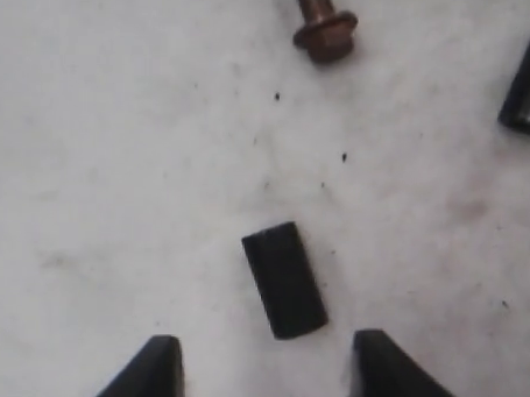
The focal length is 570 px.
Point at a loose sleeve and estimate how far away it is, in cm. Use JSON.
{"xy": [285, 277], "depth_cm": 17.1}
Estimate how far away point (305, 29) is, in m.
0.17
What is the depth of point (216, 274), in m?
0.19
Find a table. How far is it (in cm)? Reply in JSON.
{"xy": [56, 135], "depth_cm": 19.5}
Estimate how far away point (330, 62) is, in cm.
18.3
